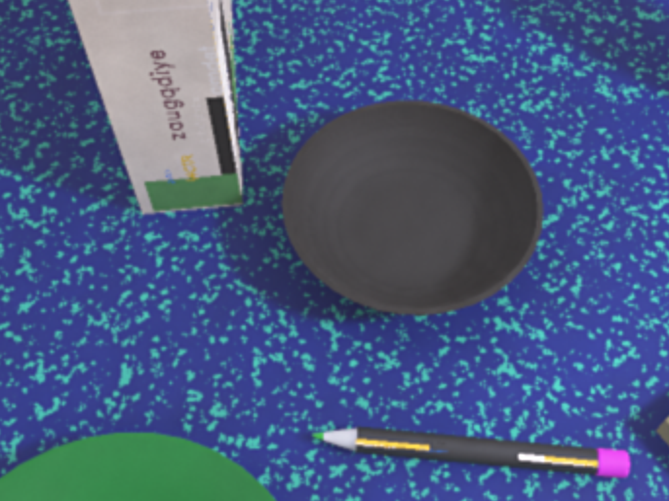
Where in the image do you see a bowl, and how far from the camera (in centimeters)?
(412, 207), 48.2 centimeters

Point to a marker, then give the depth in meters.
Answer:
(482, 451), 0.401 meters

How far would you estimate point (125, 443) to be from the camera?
0.399m

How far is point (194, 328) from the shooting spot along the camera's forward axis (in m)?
0.449

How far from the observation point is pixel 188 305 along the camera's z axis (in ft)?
1.497

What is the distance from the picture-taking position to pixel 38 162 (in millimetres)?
506

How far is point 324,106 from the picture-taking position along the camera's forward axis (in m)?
0.526

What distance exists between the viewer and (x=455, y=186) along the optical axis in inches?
19.21

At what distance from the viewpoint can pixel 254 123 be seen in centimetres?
52.0
